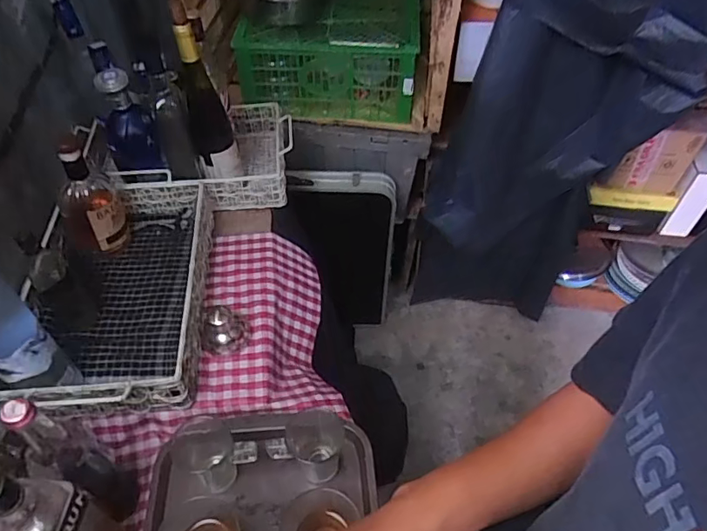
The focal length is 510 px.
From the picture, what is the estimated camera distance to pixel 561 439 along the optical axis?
403 mm

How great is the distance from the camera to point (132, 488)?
714mm

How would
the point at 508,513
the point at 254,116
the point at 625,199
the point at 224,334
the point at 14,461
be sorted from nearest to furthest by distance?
the point at 508,513
the point at 14,461
the point at 224,334
the point at 254,116
the point at 625,199

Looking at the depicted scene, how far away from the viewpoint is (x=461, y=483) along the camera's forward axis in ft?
1.243

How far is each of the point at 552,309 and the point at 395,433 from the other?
697 millimetres

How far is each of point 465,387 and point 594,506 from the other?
1347mm

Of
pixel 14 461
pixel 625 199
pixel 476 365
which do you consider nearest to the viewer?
pixel 14 461

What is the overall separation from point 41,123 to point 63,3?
0.635 feet

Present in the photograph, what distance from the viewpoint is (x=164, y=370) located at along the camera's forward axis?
2.499 ft

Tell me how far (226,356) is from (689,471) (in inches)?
25.67

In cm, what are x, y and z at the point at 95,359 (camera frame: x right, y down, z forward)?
(-39.0, 14.2, 76.5)

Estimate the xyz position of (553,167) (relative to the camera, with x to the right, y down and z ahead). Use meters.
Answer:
(0.481, -0.234, 1.257)

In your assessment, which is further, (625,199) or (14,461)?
(625,199)

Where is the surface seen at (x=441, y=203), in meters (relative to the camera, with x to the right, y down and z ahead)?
(0.228, -0.160, 1.351)

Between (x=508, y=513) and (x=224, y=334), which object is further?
(x=224, y=334)

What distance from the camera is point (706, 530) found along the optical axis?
0.195m

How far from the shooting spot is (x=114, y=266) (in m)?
0.889

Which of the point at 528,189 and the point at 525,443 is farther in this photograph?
the point at 528,189

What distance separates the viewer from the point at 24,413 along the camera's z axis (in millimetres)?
472

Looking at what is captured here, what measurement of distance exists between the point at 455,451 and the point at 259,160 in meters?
0.968

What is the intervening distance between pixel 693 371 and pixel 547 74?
1018 mm

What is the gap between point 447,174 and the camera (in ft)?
4.383

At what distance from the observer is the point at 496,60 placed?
1.064m
